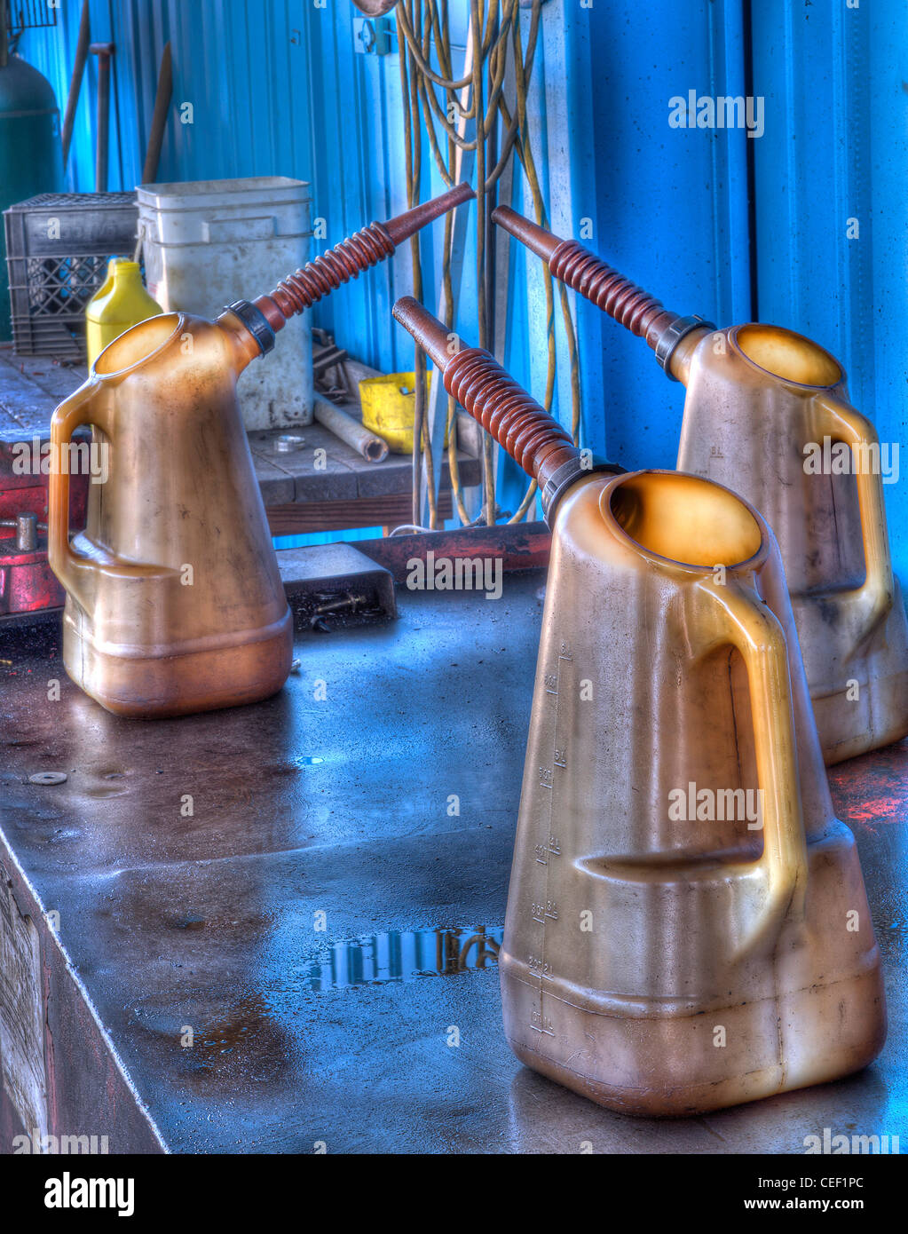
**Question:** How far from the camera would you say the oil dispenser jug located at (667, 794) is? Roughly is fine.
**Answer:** Approximately 1.35 m.

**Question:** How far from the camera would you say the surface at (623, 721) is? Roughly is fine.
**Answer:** Approximately 1.36 m.

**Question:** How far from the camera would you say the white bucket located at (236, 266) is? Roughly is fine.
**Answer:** Approximately 2.96 m.

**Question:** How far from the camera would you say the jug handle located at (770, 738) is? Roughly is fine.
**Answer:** Approximately 1.33 m.

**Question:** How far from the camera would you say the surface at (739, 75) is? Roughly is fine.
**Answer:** Approximately 2.22 m.

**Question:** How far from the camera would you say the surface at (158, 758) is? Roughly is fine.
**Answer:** Approximately 1.85 m.

